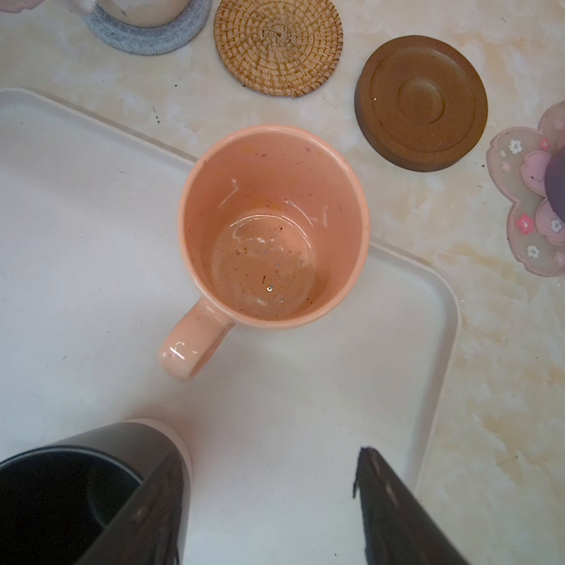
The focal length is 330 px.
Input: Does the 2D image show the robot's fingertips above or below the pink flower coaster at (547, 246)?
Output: In the 2D image, the robot's fingertips are below the pink flower coaster at (547, 246).
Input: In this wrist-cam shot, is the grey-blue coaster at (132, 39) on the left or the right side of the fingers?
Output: From what I can see, left.
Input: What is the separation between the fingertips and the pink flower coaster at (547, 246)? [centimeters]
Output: Approximately 29.7cm.
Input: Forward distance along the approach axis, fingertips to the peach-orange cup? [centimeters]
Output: 15.8cm forward.
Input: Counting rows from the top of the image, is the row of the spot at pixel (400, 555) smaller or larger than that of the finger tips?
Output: The row number is larger for the spot at pixel (400, 555).
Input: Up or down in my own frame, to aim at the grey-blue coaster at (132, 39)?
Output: That's a move up.
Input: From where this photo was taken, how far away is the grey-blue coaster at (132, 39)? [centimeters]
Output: Close to 26.7cm.
